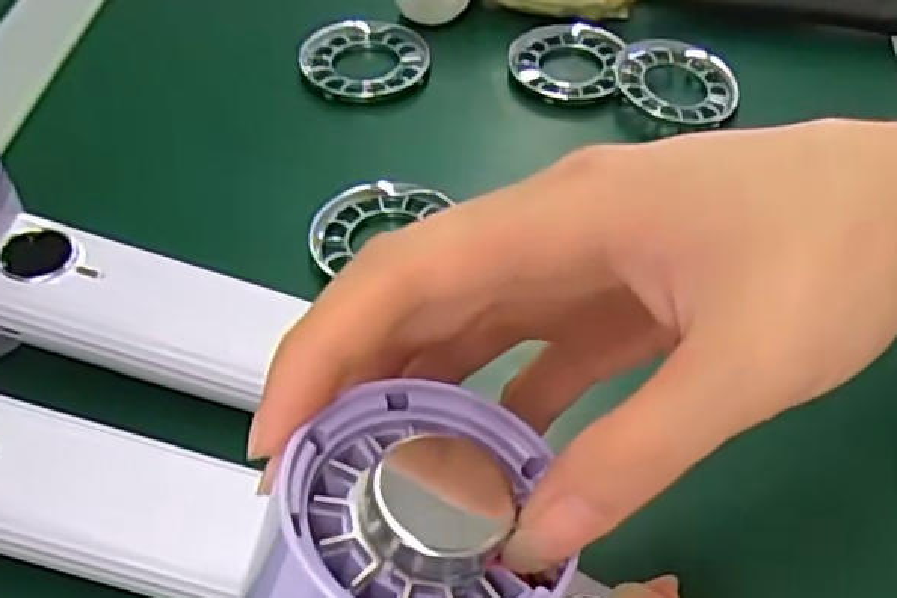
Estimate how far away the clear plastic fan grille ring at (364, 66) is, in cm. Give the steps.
Edges: (297, 61), (431, 61)
Real size ≈ 6.1 cm
Size in pixels = 431 - 297 = 134 px
Focal length ≈ 890 px
Depth = focal length × real size / size in pixels = 890 × 6.1 / 134 = 40.5 cm
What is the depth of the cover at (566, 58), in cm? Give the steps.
Edges: (507, 52), (622, 51)
Real size ≈ 5.3 cm
Size in pixels = √((622 - 507)² + (52 - 51)²) = 115 px
Depth = focal length × real size / size in pixels = 890 × 5.3 / 115 = 41.0 cm
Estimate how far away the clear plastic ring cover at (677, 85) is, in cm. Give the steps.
Edges: (613, 69), (739, 101)
Real size ≈ 5.9 cm
Size in pixels = √((739 - 613)² + (101 - 69)²) = 130 px
Depth = focal length × real size / size in pixels = 890 × 5.9 / 130 = 40.4 cm
